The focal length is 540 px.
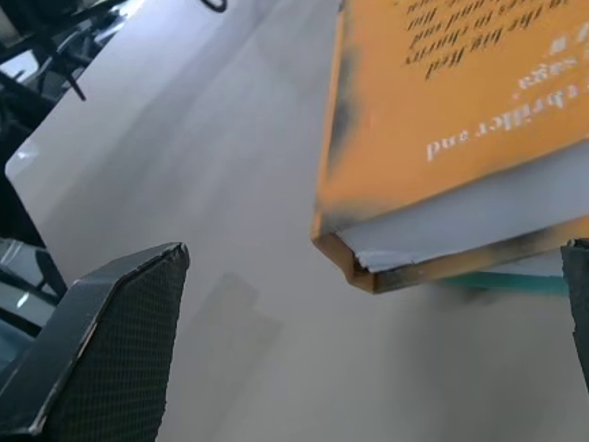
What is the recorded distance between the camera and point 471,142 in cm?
11.0

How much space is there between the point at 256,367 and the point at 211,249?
0.081 meters

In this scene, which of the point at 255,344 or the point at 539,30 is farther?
the point at 255,344

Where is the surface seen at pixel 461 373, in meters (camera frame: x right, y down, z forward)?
(0.048, 0.043, 0.150)

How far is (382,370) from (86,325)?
4.66 inches

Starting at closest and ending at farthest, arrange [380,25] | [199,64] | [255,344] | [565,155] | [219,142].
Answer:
[565,155] → [380,25] → [255,344] → [219,142] → [199,64]

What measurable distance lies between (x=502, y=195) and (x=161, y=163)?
29.8 cm

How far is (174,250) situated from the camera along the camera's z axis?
100 millimetres

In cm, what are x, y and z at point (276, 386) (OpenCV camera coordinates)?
(-0.6, 6.0, 19.5)

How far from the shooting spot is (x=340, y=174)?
13.2 cm

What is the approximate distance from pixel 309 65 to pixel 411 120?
0.190 m

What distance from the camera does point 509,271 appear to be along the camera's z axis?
0.496ft

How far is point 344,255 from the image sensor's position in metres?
0.130

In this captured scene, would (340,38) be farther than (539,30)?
Yes

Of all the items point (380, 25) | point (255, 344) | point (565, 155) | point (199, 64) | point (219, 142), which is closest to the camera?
point (565, 155)

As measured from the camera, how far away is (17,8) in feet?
1.004

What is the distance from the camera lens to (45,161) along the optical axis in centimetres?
57.9

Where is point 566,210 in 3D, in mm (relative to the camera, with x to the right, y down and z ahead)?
(57, -2, 108)

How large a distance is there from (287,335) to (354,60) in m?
0.105

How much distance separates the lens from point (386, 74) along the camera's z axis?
0.141m

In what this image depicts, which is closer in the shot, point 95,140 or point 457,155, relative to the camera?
point 457,155

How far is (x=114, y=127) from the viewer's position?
48.3cm

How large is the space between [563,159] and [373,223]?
42 mm
